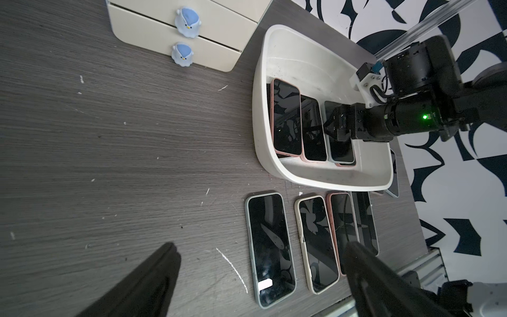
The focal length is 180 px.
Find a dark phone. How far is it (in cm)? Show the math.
Pixel: (314, 143)
Opposite edges: (312, 98), (314, 160)
Size in pixels = √((314 - 312)² + (160 - 98)²) = 62 px
Physical size ≈ 14.4 cm
Distance = focal length × physical size / size in pixels = 180 × 14.4 / 62 = 41.8 cm
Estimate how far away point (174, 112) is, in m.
0.267
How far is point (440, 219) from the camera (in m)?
0.597
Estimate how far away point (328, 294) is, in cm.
32.7
